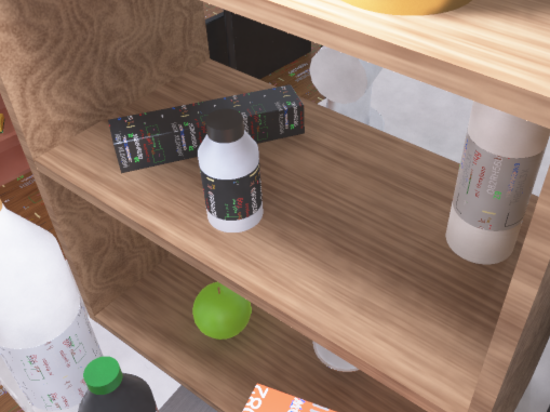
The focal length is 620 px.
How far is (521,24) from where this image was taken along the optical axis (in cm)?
28.6

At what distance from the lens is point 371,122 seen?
1.07 meters

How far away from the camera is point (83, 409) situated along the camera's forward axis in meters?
0.57

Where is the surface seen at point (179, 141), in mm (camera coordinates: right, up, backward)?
(-92, 64, -613)

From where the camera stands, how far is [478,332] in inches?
18.14

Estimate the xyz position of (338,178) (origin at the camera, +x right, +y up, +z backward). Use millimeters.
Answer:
(62, 26, -599)

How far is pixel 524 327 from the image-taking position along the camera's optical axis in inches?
12.79

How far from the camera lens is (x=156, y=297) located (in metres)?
0.83

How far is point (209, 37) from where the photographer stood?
2.36 m

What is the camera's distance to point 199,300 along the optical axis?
2.464ft

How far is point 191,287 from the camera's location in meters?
0.84

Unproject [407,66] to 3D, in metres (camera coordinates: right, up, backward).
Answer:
(0.061, 0.064, -0.277)
